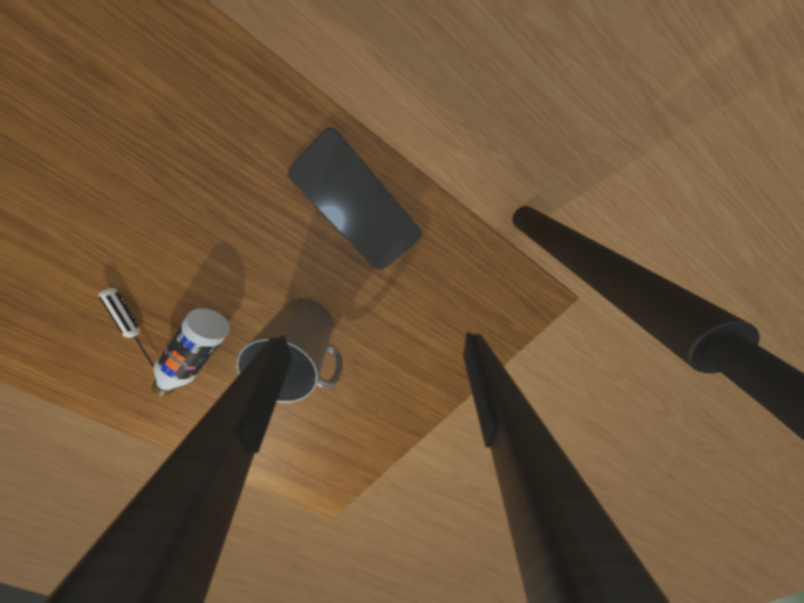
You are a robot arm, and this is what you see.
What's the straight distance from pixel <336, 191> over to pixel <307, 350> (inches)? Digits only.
7.3
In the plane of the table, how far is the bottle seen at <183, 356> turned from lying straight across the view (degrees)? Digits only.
48
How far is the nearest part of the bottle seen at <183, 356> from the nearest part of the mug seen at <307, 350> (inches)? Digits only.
2.5
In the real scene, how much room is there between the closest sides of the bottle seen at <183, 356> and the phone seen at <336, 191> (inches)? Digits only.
8.7
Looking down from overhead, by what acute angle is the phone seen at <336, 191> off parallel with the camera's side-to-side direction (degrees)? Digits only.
49
